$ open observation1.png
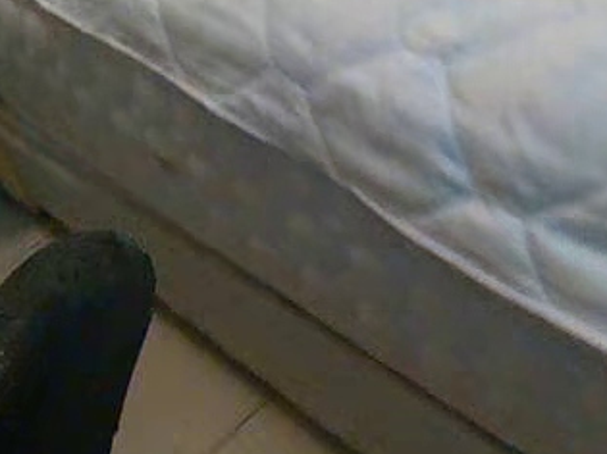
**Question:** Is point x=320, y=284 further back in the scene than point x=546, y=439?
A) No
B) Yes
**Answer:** B

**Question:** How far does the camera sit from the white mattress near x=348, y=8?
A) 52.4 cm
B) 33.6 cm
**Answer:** A

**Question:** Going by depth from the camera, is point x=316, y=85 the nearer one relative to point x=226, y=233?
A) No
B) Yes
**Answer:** B

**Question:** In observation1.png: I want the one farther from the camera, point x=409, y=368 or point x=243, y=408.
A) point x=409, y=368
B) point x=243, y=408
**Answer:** B

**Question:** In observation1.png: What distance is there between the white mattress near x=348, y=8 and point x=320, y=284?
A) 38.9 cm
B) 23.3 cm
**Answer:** B

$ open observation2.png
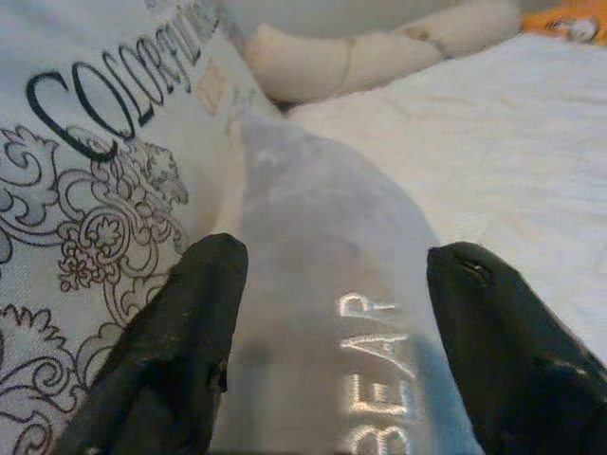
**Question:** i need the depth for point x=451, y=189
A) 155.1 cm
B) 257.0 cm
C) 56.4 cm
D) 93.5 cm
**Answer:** C

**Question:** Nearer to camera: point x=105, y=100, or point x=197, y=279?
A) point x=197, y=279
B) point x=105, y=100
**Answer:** A

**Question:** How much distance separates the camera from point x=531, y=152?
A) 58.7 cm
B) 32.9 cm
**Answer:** A

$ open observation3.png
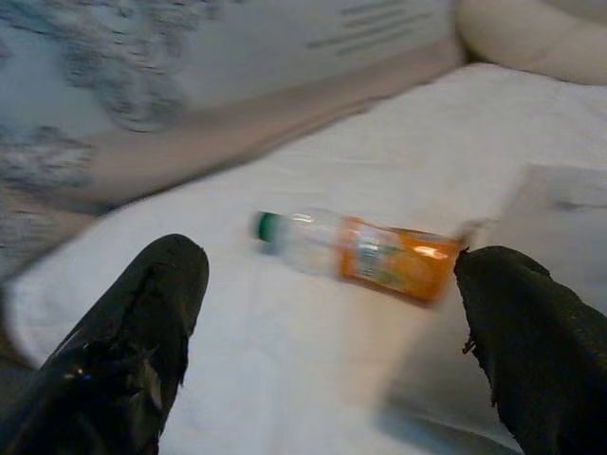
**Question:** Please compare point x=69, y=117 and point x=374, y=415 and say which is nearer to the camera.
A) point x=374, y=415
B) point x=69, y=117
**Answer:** A

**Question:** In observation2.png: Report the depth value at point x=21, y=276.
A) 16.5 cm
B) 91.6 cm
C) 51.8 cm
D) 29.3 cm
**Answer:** A

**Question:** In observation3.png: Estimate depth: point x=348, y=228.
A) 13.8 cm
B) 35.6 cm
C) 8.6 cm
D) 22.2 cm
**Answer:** B

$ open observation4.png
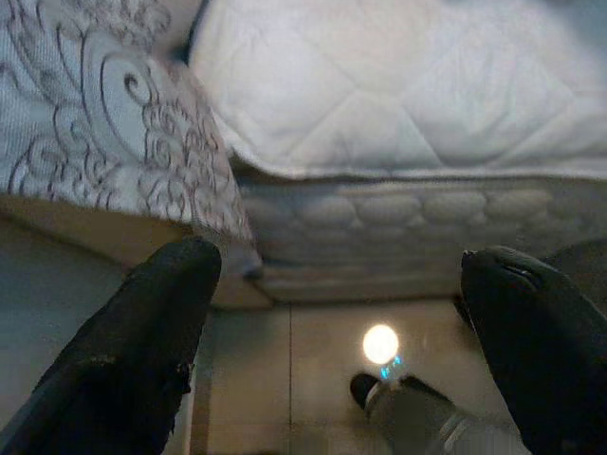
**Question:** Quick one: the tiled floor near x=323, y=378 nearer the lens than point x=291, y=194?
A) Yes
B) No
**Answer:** B

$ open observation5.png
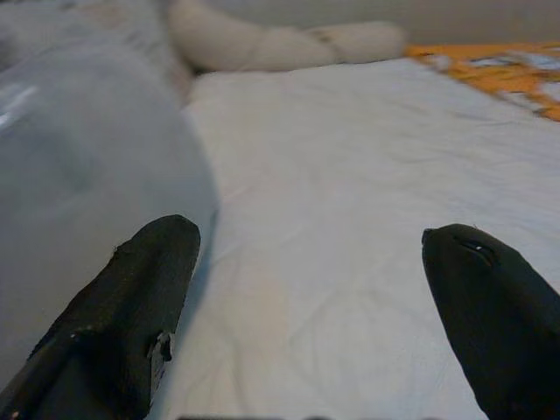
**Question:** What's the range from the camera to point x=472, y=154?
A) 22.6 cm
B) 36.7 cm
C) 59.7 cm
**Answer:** C

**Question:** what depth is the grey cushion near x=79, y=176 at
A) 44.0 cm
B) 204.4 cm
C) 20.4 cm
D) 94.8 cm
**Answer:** C

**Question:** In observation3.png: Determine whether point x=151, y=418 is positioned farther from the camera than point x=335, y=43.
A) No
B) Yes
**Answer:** A

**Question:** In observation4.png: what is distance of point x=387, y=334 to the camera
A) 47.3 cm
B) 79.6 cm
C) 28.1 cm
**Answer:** B

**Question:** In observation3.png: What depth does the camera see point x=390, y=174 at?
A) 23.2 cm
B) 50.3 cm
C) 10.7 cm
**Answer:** B

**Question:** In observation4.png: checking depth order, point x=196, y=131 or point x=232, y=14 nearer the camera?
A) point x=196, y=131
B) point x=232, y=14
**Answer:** A

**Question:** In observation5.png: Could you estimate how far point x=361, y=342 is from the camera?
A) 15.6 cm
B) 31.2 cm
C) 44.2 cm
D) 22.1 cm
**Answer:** B

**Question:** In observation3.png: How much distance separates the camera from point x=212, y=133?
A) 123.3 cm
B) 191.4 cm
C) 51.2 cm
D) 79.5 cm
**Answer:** C

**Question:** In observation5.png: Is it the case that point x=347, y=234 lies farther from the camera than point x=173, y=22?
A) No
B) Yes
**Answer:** A

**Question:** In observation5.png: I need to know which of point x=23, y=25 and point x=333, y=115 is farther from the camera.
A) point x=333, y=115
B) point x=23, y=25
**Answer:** A

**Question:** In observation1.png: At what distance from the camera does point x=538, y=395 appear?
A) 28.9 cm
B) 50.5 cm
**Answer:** B

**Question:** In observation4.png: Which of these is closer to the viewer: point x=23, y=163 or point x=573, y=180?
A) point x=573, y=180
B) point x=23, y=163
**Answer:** B

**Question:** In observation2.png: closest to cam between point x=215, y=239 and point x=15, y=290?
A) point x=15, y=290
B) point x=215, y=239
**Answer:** B

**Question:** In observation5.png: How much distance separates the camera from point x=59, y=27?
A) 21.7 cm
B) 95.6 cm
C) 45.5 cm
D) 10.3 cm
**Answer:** C

